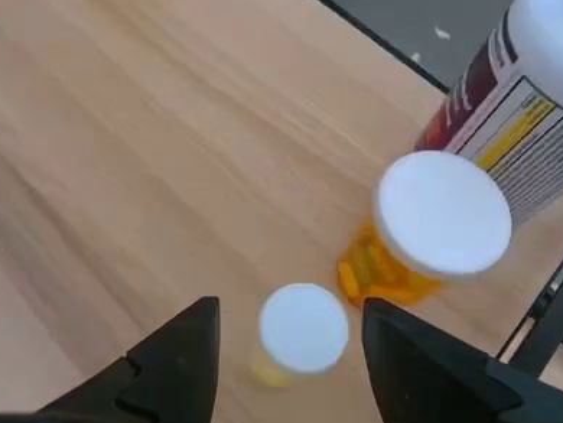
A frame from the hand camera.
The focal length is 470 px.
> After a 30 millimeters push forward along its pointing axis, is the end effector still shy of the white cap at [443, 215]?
Yes
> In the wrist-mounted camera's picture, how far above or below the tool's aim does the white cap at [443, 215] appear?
7 millimeters up
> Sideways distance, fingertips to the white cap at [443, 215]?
52 millimeters to the right
